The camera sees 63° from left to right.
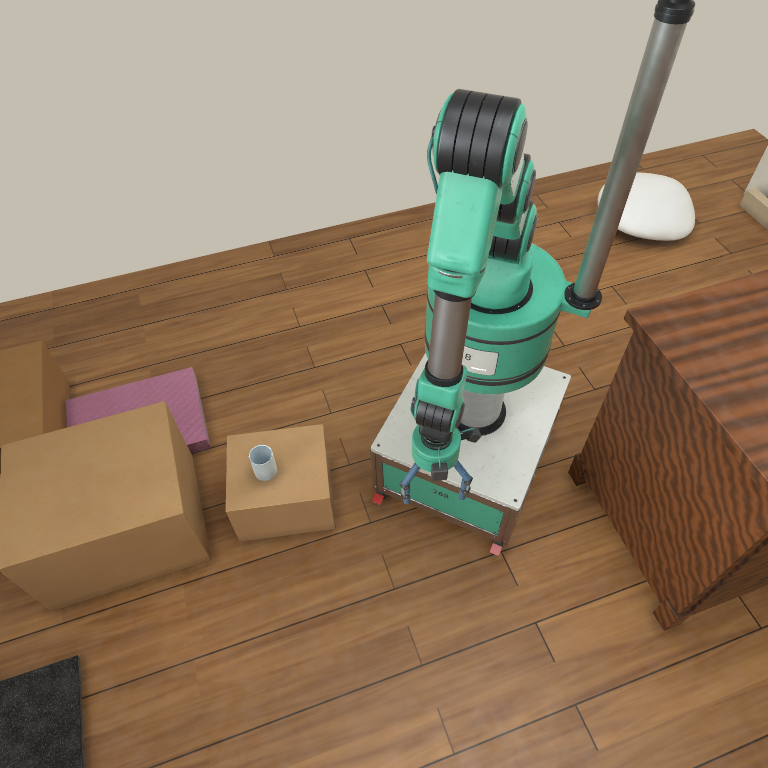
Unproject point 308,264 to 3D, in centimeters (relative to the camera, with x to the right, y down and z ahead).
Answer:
(-35.1, -55.5, 293.4)

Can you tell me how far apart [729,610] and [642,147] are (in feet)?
4.83

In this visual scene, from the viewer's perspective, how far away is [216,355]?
102.43 inches

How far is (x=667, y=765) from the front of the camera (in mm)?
1686

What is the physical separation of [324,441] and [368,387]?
467mm

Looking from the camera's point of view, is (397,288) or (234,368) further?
(397,288)

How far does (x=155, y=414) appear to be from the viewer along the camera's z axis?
2.01 metres

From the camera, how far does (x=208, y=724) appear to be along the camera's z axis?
1766 mm

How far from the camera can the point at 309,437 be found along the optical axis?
2.08m

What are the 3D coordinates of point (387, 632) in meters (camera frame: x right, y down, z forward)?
(0.011, 0.752, 1.911)

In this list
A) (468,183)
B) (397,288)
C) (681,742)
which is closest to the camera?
(468,183)

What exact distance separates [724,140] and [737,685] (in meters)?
2.92

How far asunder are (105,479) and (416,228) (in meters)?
1.88

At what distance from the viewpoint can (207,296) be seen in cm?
281.6

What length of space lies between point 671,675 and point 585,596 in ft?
1.00

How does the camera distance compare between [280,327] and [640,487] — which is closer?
[640,487]

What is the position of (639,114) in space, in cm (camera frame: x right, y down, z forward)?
(46.1, -48.7, 114.0)

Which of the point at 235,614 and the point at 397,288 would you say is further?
the point at 397,288

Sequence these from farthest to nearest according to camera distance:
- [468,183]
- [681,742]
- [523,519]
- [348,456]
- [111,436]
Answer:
[348,456]
[523,519]
[111,436]
[681,742]
[468,183]

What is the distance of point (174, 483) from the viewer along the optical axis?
6.075 ft

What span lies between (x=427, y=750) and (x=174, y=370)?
165.6cm

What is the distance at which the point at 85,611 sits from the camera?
196.6cm

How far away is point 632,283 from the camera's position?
281.7 cm
